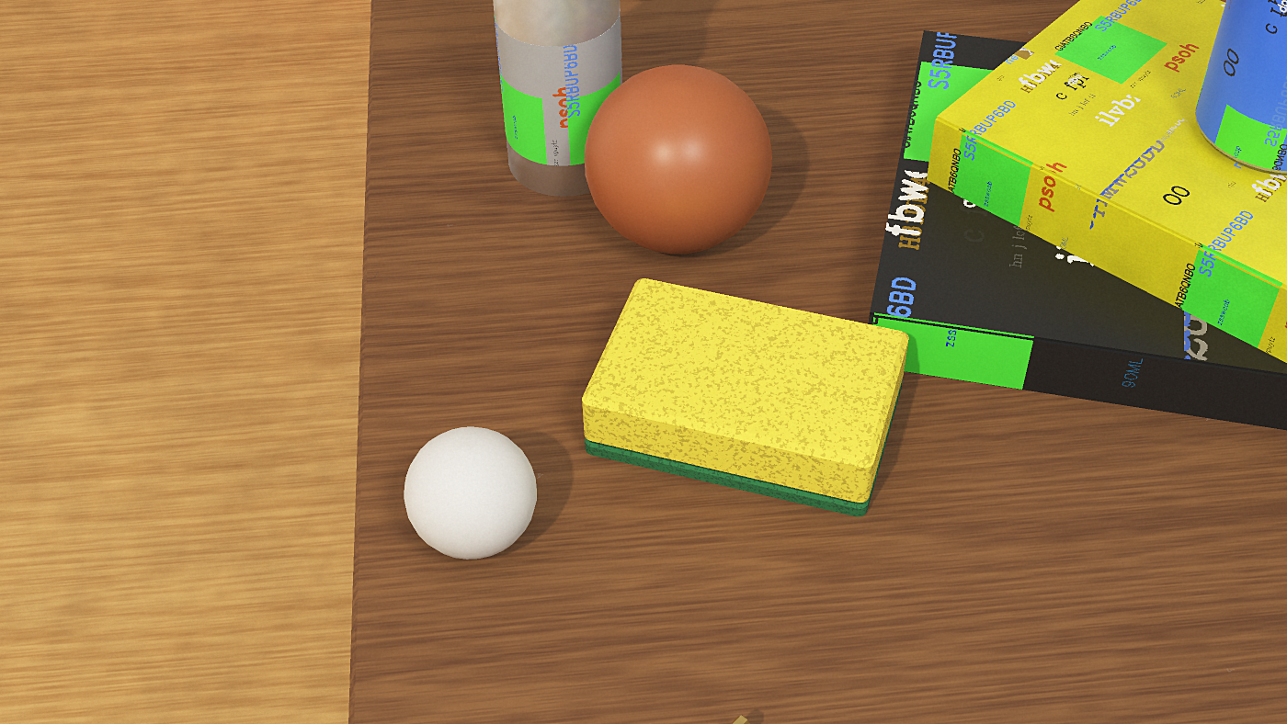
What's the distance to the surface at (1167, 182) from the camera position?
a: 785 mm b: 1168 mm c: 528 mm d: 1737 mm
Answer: c
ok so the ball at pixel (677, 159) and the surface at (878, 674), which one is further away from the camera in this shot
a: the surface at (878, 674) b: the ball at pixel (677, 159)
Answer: b
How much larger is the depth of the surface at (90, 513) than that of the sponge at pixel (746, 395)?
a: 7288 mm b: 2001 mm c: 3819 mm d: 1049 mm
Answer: d
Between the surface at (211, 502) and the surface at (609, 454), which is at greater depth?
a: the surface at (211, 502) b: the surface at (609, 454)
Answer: a
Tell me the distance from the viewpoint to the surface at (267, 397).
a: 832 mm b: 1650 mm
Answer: b
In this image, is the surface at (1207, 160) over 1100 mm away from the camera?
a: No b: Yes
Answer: a
